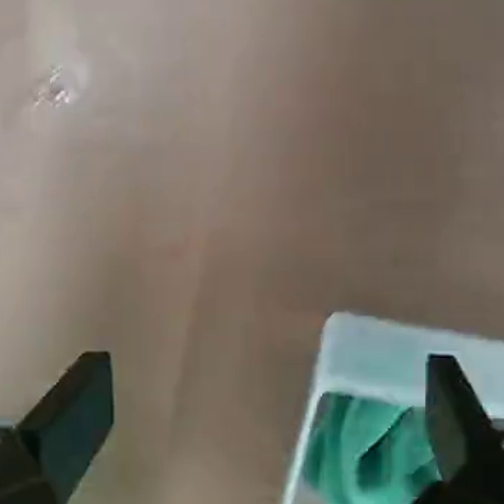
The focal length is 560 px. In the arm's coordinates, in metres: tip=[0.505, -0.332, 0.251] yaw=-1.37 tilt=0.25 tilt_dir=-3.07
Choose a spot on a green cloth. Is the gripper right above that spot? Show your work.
Green cloth: pixel (371, 463)
Spot straight below the gripper: (307, 124)
Error right in the image ~ 0.053 m
Error up in the image ~ -0.272 m
Image right, in the arm's axes = (cos(yaw), sin(yaw)) = (cos(-1.37), sin(-1.37)) = (0.199, -0.980)
Image up, in the arm's axes = (-sin(yaw), cos(yaw)) = (0.980, 0.199)
Move = error right * image right + error up * image up = 0.053 * (0.199, -0.980) + (-0.272) * (0.980, 0.199) = (-0.256, -0.106) m
Target = tip + move = (0.505, -0.332) + (-0.256, -0.106) = (0.249, -0.438) m
Length of the move = sqrt((-0.256)**2 + (-0.106)**2) = 0.277 m
Lined up (within 0.02 m)? 0.277 >= 0.02, so no
